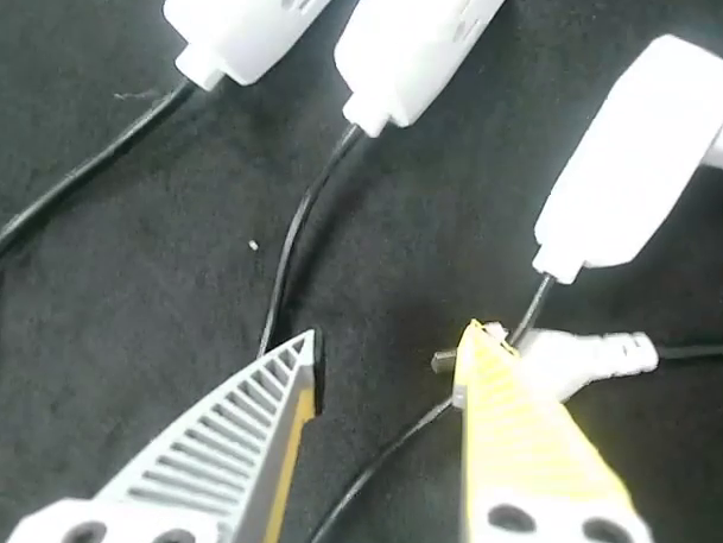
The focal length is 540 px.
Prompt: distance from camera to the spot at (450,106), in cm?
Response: 15.2

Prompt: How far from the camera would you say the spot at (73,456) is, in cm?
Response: 16.4

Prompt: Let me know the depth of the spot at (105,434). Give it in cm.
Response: 16.3

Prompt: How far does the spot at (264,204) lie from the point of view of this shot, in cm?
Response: 15.8

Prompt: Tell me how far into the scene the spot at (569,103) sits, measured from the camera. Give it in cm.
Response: 14.8

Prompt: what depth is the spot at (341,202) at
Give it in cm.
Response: 15.5

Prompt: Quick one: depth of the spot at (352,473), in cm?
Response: 15.4

